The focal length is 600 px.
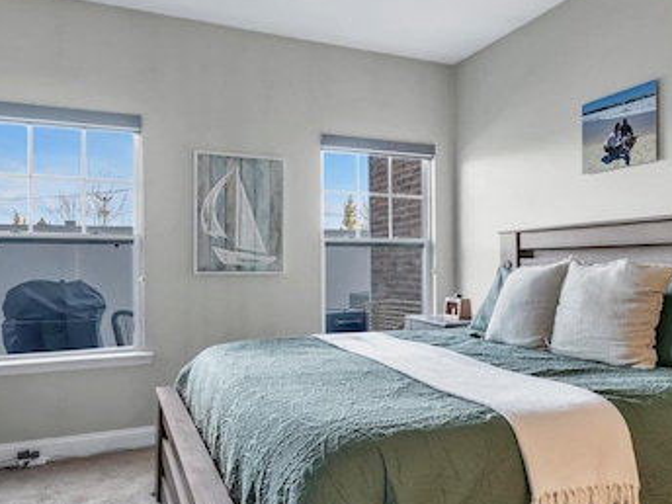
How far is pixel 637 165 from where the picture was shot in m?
3.03

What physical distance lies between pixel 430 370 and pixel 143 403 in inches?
93.9

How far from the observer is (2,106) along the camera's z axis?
3598mm

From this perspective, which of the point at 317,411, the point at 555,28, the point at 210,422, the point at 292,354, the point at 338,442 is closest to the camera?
the point at 338,442

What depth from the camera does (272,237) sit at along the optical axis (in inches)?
162

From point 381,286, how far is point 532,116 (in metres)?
1.66

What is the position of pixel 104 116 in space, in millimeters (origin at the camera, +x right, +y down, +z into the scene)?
(-1356, -798, 3775)

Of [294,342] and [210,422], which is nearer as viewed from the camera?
[210,422]

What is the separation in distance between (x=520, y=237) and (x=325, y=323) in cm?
149

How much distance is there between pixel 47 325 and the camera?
382 centimetres

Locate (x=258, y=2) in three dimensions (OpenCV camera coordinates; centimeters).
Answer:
(-44, -148, 371)

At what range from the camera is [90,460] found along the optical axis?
3600 mm

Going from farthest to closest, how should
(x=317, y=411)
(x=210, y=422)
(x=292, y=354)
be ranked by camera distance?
(x=292, y=354) > (x=210, y=422) > (x=317, y=411)

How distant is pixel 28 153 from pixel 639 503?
3.66 m

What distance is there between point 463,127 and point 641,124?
1.71 metres

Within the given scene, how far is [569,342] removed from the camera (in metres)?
2.37

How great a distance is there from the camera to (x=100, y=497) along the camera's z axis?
3.00m

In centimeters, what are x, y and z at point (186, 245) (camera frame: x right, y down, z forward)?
(-93, -4, 393)

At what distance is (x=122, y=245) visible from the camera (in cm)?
390

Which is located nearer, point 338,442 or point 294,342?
point 338,442

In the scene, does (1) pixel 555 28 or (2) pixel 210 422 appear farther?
(1) pixel 555 28

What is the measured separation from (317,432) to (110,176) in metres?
2.95

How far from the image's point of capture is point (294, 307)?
4177mm
